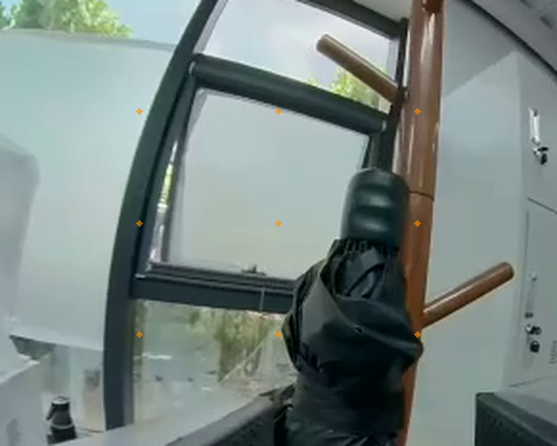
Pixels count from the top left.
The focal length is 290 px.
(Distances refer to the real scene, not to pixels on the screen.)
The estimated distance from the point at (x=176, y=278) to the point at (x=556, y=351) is 1196 mm.
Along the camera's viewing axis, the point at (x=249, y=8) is 1304 mm out.
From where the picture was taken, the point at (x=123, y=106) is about 1125 mm away.
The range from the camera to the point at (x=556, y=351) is 458 mm.
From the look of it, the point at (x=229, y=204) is 1215 mm from the camera.
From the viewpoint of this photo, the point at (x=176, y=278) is 1036 mm away.
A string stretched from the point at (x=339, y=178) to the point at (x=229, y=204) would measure 490 mm.
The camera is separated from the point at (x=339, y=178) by 1289 mm.
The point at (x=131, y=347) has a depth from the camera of 994 mm.
